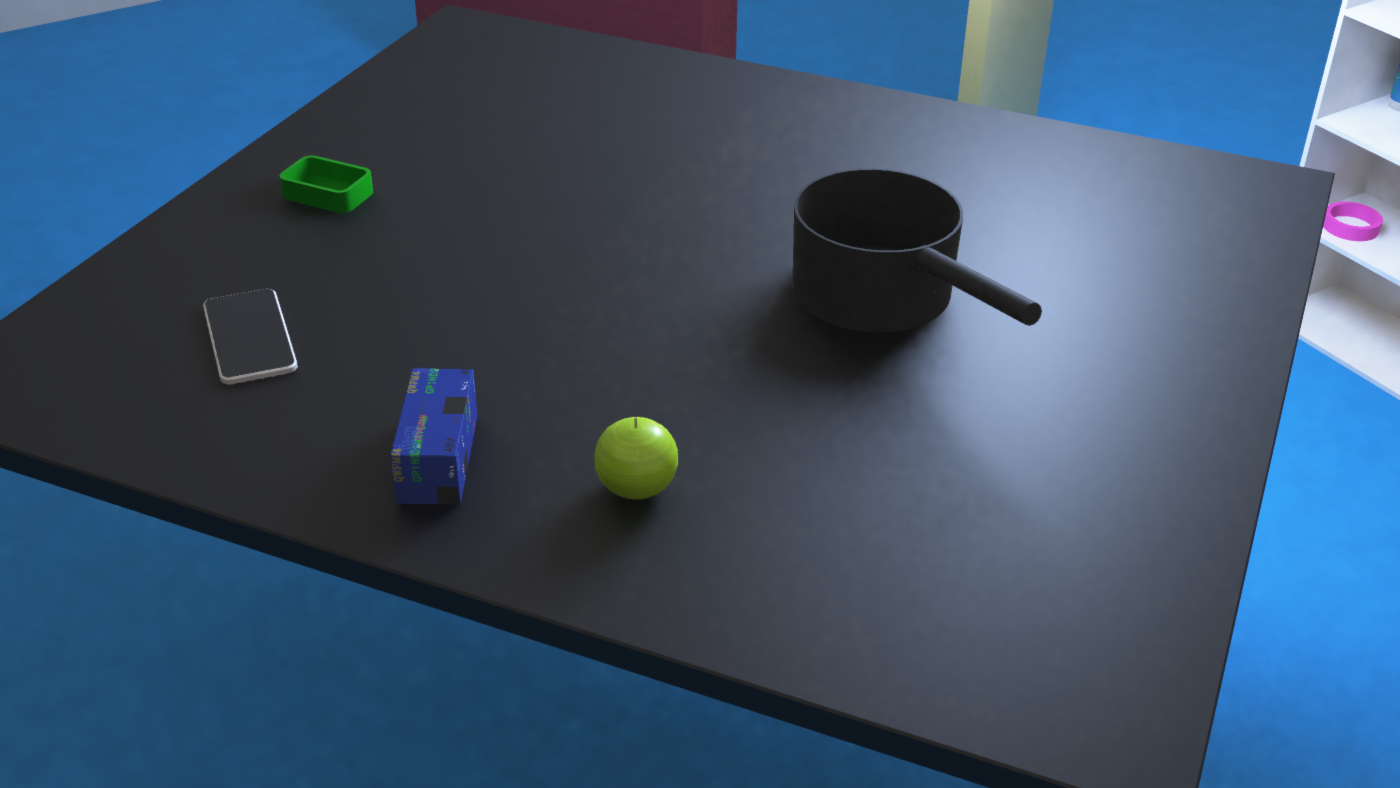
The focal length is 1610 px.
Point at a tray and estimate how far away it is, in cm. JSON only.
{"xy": [326, 184], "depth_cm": 183.7}
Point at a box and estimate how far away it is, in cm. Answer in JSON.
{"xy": [434, 437], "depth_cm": 137.7}
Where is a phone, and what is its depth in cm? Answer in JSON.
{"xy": [249, 336], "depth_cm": 157.8}
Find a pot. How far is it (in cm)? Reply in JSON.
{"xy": [885, 276], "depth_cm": 157.1}
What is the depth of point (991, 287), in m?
1.469
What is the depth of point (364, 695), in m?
2.121
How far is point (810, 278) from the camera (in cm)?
161.5
